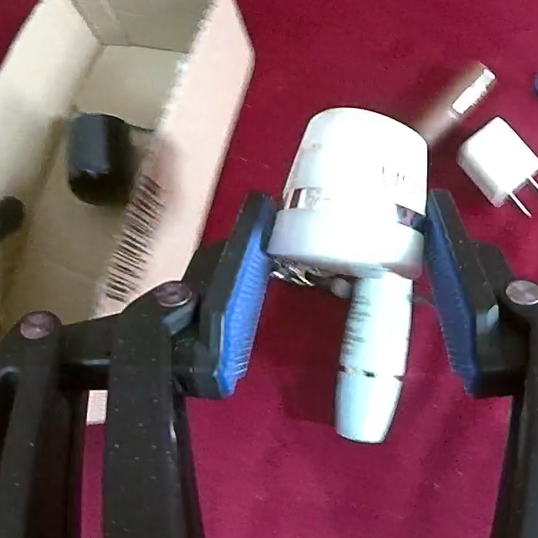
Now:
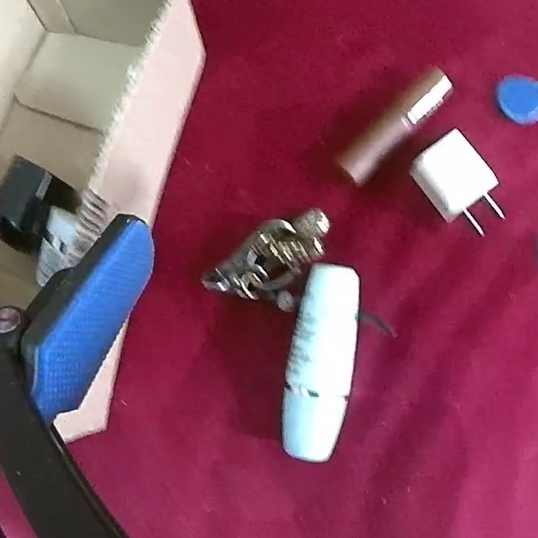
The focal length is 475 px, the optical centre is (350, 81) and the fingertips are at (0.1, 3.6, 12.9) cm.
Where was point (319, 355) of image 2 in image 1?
[372, 337]
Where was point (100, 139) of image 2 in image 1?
[154, 140]
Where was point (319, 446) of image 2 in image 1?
[373, 427]
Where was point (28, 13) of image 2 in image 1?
[83, 26]
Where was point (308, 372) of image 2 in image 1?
[363, 353]
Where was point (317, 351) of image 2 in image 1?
[371, 333]
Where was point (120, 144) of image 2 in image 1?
[173, 139]
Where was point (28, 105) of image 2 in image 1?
[85, 111]
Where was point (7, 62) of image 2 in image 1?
[64, 72]
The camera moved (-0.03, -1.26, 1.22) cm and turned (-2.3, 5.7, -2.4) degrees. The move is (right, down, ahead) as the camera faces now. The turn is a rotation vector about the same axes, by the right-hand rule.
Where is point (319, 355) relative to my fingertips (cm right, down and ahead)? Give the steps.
Match in image 1: (372, 337)
Lens distortion: too large to triangulate
Depth by eye ≈ 17.0 cm
Right of the camera ≈ -1.3 cm
Down from the camera ≈ 11.1 cm
Offset = (right, down, depth) - fingertips = (-1.3, 11.1, 17.0) - (0.1, 3.6, 12.9) = (-1.4, 7.5, 4.1) cm
Between the fingers? no
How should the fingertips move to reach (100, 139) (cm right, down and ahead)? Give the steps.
Match in image 1: (154, 140)
Lens distortion: too large to triangulate
Depth by eye ≈ 22.8 cm
Right of the camera ≈ -13.4 cm
Down from the camera ≈ 3.1 cm
Offset = (right, down, depth) - fingertips = (-13.4, 3.1, 22.8) - (0.1, 3.6, 12.9) = (-13.5, -0.5, 9.9) cm
Between the fingers? no
